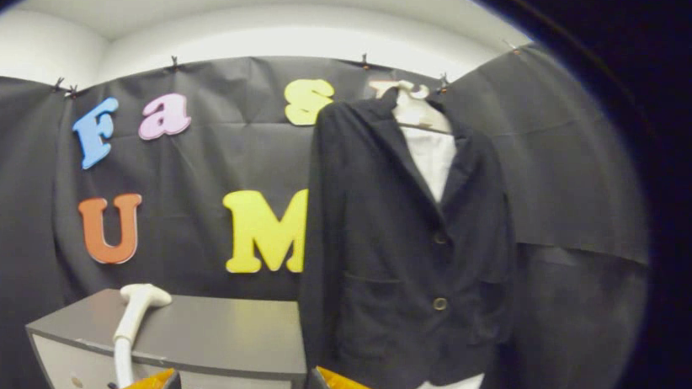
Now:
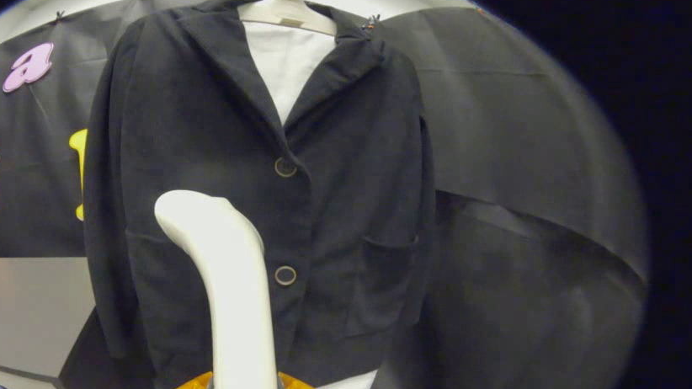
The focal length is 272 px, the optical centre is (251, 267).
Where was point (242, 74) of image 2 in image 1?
[416, 175]
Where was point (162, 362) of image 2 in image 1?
[355, 363]
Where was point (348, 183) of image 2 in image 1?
[470, 244]
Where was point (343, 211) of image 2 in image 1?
[468, 263]
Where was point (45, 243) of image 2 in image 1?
[193, 286]
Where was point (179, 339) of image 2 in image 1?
[373, 346]
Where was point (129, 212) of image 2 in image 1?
[357, 262]
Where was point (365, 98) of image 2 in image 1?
[473, 186]
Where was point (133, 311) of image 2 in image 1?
[336, 334]
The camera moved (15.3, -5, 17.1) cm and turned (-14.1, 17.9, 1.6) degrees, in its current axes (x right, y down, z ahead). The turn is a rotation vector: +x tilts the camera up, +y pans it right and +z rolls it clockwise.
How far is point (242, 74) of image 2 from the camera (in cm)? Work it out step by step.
In image 1: (416, 175)
Lens distortion: too large to triangulate
Depth: about 18.4 cm
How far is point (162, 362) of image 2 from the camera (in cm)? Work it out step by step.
In image 1: (355, 363)
Lens distortion: too large to triangulate
Depth: about 30.3 cm
